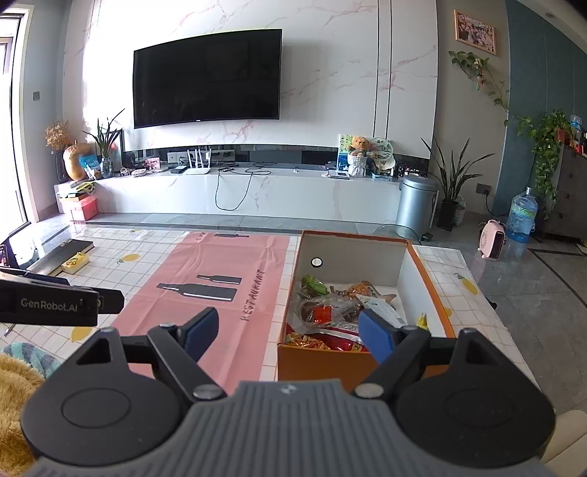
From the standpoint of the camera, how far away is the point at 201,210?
1.975 metres

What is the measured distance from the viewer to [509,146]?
5.675ft

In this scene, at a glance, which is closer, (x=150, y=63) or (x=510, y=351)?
(x=510, y=351)

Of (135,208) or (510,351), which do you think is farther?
(135,208)

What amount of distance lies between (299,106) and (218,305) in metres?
1.759

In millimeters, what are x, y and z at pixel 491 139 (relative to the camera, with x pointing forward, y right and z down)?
(1756, 1729, -917)

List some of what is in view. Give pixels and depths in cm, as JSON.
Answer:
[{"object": "orange box", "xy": [422, 279], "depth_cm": 41.8}]

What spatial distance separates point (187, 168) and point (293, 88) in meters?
1.011

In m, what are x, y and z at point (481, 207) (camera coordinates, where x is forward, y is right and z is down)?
(2.049, 1.753, -0.361)

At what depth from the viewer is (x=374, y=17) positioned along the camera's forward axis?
56.37 inches

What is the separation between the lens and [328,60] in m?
1.644

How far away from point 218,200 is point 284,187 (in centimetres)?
49.3

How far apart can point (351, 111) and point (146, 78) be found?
5.331ft

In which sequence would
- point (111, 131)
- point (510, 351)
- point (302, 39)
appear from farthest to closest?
1. point (111, 131)
2. point (302, 39)
3. point (510, 351)

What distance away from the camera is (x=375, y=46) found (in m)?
1.550

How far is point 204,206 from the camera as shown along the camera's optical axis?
1.958m

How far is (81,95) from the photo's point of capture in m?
1.764

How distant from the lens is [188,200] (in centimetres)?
194.7
